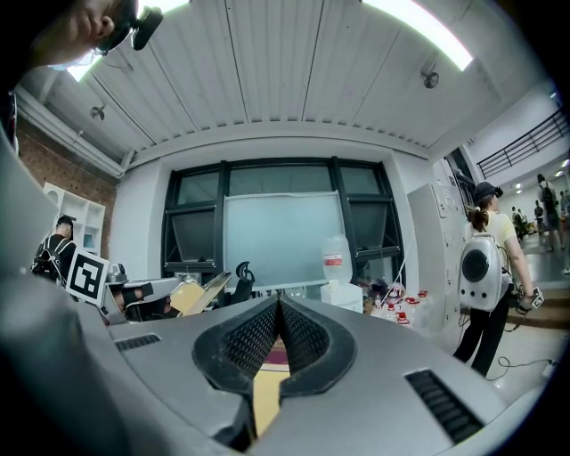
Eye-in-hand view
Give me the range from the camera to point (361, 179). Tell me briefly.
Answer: From where the picture was taken, point (361, 179) is about 2.02 m away.
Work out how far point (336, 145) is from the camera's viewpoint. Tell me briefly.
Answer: Point (336, 145) is at a depth of 1.63 m.
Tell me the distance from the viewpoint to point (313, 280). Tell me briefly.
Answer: The camera is separated from point (313, 280) by 1.65 m.
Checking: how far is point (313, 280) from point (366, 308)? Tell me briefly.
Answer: From point (313, 280) to point (366, 308) it is 0.74 m.
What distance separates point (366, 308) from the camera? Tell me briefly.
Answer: The range from the camera to point (366, 308) is 1.31 m.
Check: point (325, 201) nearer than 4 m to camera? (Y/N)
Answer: Y
